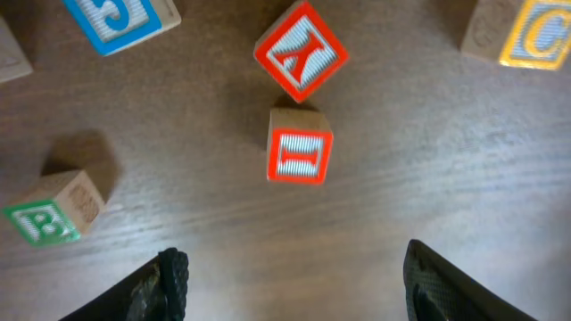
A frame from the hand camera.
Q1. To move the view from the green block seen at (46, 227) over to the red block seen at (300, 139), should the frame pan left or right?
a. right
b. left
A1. a

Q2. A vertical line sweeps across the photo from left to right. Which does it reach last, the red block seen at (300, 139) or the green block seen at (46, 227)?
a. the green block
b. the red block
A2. b

